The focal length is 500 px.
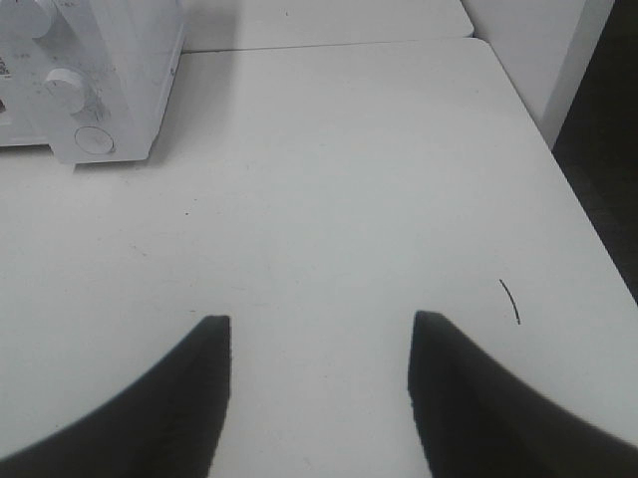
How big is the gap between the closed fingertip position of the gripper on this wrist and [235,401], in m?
0.274

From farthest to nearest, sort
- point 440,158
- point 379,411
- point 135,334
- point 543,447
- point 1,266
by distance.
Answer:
point 440,158
point 1,266
point 135,334
point 379,411
point 543,447

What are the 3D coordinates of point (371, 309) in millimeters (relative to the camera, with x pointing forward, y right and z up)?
(415, 44, -74)

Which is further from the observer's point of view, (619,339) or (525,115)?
(525,115)

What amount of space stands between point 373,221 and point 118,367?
0.253m

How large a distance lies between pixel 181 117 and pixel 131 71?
122 millimetres

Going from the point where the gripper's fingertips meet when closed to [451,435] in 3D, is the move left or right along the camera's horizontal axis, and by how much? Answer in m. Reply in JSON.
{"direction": "right", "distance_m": 0.024}

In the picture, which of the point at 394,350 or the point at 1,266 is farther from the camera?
the point at 1,266

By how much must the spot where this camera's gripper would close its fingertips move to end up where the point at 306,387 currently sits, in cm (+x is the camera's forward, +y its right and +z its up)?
(25.3, -0.9, -9.3)

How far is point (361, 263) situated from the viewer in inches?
17.58

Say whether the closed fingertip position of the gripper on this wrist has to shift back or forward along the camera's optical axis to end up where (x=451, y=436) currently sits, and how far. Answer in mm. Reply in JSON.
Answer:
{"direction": "back", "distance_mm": 28}

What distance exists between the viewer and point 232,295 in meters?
0.428

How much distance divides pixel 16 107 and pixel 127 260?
17.4 centimetres

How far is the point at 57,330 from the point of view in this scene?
1.346ft

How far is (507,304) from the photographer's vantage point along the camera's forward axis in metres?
0.416

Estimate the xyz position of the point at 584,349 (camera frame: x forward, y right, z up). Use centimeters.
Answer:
(38.9, 20.5, -9.9)

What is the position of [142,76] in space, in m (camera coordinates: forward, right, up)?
(0.504, -0.177, 0.146)

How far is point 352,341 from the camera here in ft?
1.302

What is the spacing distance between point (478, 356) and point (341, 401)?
0.290 m

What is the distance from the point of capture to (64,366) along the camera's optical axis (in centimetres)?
38.9

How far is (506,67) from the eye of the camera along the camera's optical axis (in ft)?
2.068

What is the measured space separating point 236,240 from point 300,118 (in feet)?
0.631

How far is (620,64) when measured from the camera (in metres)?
1.829

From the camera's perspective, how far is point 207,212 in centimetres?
49.1

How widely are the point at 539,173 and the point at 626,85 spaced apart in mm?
1552

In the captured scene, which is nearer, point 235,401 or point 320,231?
point 235,401

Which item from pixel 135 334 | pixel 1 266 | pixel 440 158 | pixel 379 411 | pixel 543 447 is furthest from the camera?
pixel 440 158
